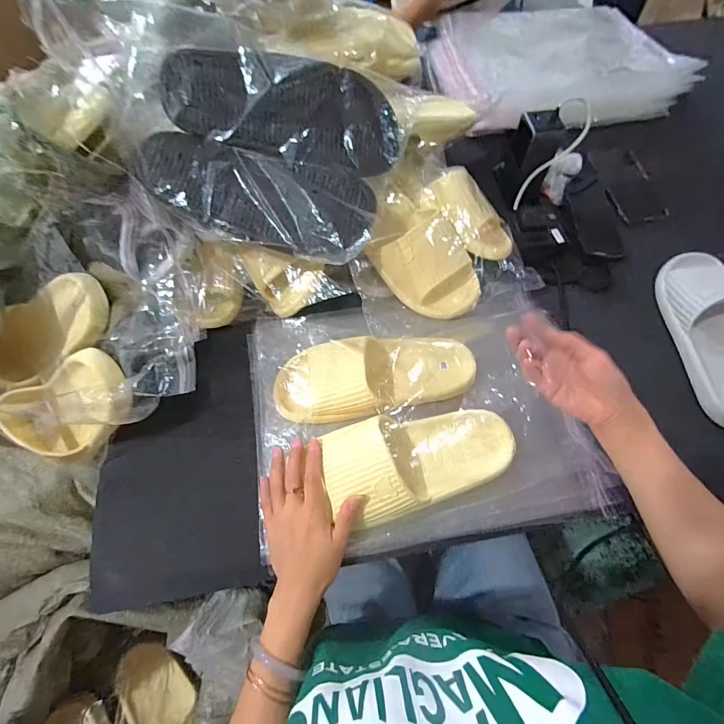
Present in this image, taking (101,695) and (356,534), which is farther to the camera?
(101,695)

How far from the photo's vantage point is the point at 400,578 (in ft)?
1.955

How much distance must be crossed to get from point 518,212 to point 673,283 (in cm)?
24.1

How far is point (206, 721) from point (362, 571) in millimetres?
256

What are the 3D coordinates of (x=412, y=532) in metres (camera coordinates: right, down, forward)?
(0.056, 0.188, 0.411)

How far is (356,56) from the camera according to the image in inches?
20.56

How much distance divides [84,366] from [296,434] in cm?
23.1

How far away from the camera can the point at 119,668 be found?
56.2 centimetres

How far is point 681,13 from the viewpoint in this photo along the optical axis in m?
1.179

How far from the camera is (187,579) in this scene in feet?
1.527

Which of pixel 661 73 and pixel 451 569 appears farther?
pixel 661 73

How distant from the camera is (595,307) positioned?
536 mm

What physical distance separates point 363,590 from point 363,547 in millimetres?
214

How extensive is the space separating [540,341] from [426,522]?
23.4 centimetres

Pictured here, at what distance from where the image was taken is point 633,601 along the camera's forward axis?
0.818 metres

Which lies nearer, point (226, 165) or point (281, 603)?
point (281, 603)

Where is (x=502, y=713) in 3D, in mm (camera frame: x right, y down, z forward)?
(88, 220, 227)

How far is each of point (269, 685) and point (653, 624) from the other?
2.961ft

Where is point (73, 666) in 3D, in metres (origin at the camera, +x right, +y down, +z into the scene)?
(-0.423, 0.449, 0.558)

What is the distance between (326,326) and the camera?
0.521 meters

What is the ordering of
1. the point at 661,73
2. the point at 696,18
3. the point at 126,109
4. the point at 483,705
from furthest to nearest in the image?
the point at 696,18 > the point at 661,73 > the point at 126,109 > the point at 483,705

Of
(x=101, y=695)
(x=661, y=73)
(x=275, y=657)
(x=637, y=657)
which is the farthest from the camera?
(x=637, y=657)

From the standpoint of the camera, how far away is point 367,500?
0.389 meters
